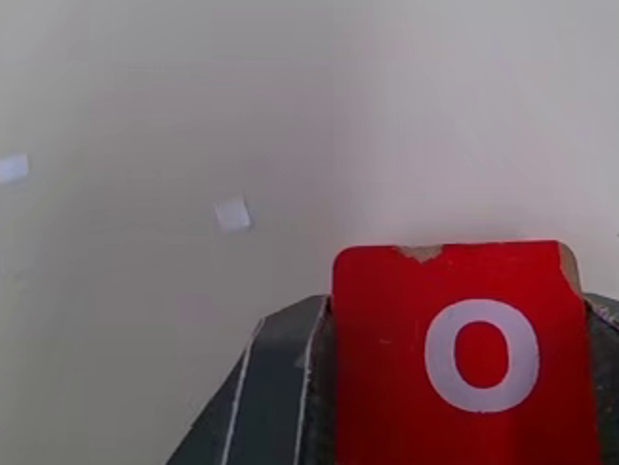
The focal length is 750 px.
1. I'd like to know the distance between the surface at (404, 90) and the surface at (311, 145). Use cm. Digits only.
1.9
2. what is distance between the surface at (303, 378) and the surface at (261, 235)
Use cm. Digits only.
4.9
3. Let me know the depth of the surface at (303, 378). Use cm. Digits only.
7.4
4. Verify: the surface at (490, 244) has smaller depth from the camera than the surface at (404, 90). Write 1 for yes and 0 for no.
1
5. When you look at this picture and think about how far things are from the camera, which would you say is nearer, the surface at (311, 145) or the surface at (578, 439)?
surface at (578, 439)
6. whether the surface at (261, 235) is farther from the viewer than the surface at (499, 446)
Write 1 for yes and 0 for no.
1
